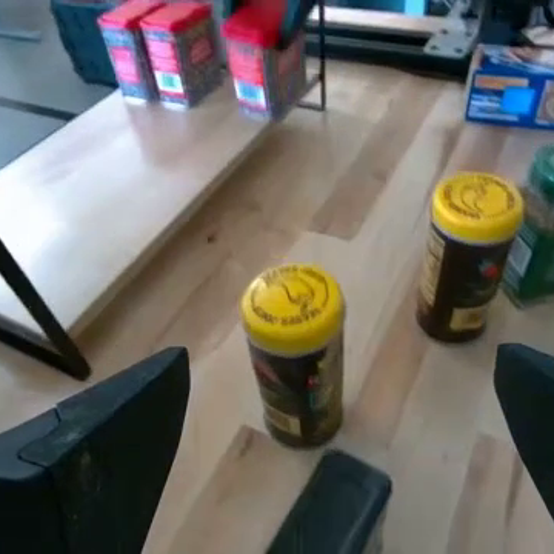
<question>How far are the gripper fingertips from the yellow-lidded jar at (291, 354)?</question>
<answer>Approx. 11.9 centimeters.</answer>
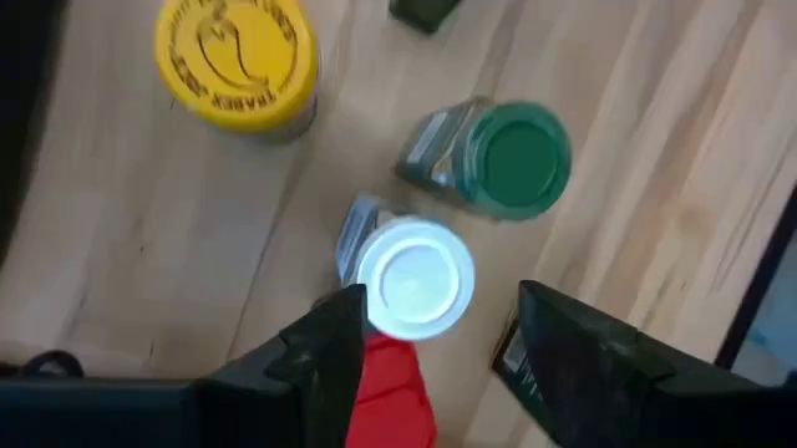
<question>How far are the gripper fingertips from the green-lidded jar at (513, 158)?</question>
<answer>Approx. 6.6 centimeters.</answer>
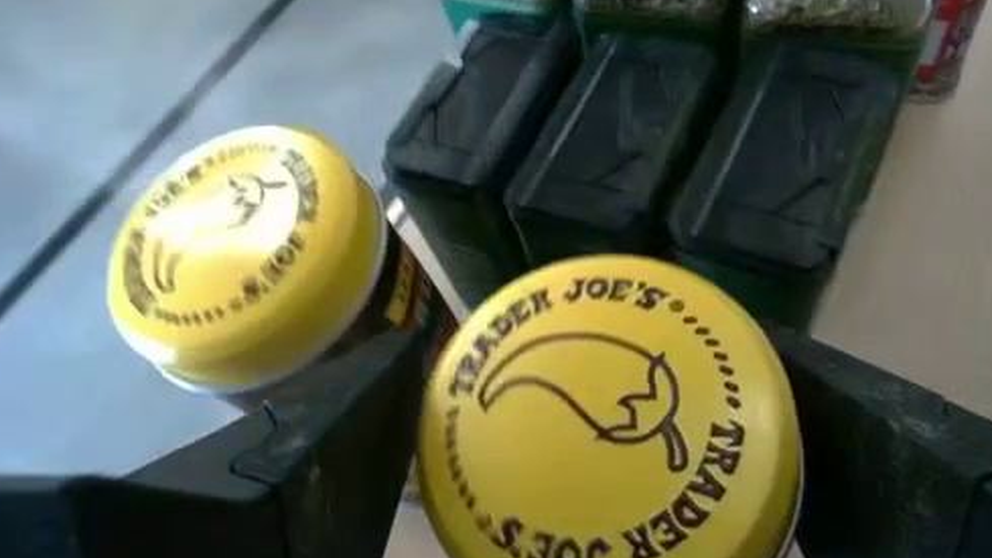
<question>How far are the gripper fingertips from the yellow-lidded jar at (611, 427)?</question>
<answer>Approx. 3.4 centimeters.</answer>
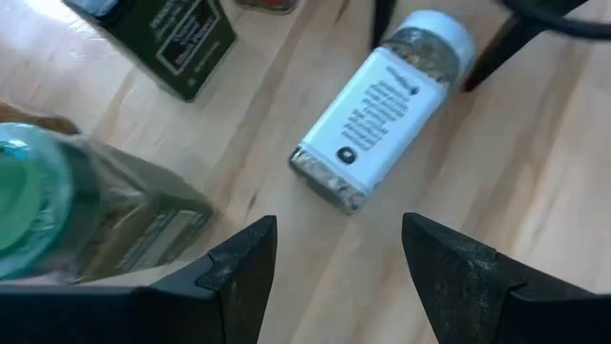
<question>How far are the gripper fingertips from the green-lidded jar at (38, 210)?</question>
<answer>Approx. 8.7 centimeters.</answer>
